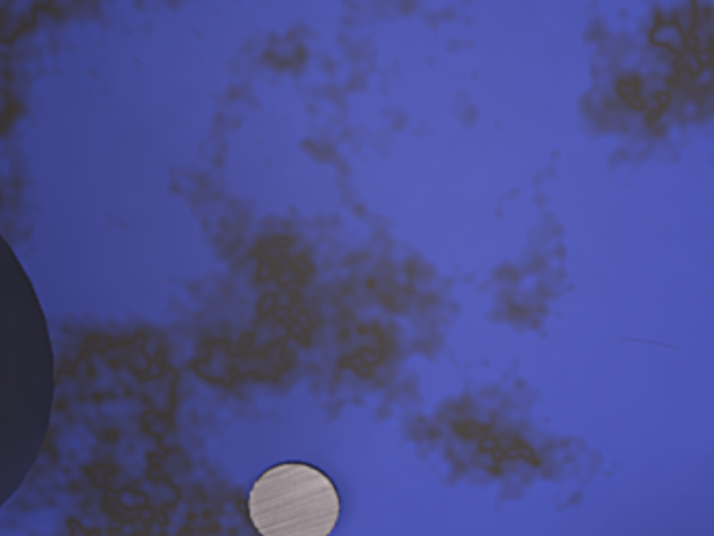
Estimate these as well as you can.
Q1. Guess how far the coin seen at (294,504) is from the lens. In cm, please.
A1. 20.3

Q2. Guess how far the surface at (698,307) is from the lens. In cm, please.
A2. 19.0

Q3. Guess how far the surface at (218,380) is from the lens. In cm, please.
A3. 20.2

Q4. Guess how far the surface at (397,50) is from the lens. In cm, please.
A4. 18.7

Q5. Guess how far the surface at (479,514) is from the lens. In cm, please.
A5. 20.2

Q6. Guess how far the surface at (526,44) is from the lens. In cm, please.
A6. 18.5

